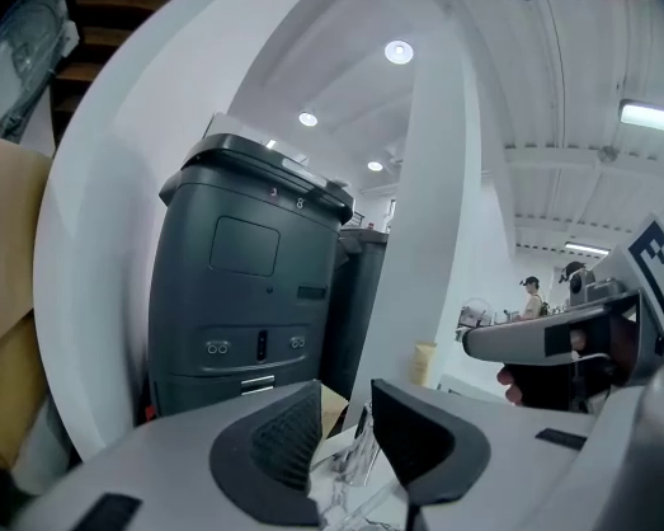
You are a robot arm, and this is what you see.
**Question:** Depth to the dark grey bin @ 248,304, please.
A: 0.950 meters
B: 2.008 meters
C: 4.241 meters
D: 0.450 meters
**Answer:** D

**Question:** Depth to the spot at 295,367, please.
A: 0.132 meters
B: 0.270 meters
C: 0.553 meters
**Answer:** C

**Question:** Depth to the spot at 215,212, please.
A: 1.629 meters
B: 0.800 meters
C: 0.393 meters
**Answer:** C

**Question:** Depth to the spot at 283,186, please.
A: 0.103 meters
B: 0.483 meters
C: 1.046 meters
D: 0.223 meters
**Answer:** B

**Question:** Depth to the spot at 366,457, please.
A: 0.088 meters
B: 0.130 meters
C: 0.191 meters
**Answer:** C

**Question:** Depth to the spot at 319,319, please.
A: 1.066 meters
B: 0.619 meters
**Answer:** B

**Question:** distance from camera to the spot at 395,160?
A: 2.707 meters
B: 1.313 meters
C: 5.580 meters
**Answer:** C

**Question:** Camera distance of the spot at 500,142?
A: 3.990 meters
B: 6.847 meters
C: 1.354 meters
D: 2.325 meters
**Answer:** C

